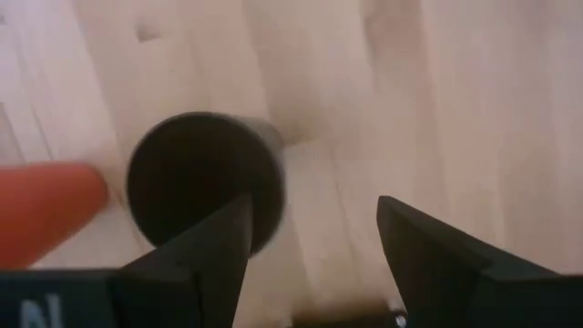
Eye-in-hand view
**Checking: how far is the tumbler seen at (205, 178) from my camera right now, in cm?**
Approximately 13.6 cm.

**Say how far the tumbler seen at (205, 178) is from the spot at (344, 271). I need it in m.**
Straight line: 0.190 m.

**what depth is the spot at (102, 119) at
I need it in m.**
I'd say 0.259 m.

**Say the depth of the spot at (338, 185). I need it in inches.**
Its depth is about 10.3 in.

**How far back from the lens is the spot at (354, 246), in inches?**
Somewhere near 10.7 in.

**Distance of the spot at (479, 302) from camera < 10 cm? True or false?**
true

